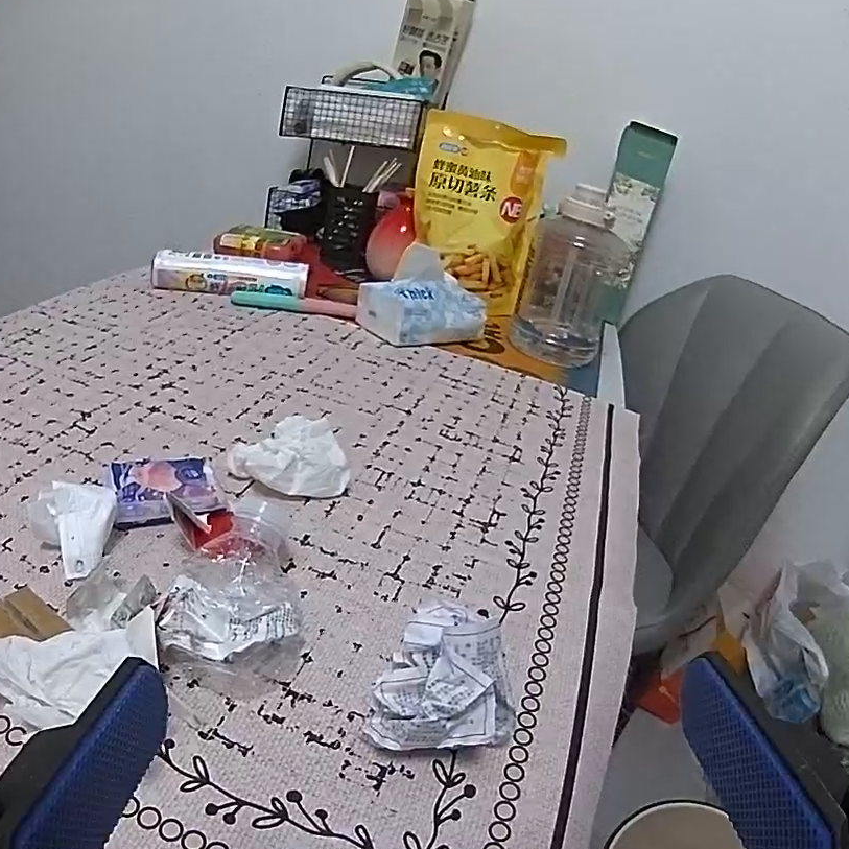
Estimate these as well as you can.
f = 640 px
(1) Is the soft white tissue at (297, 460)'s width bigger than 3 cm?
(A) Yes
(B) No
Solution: (A) Yes
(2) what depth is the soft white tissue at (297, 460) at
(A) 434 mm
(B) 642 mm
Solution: (A) 434 mm
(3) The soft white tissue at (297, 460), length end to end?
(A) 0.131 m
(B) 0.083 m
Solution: (B) 0.083 m
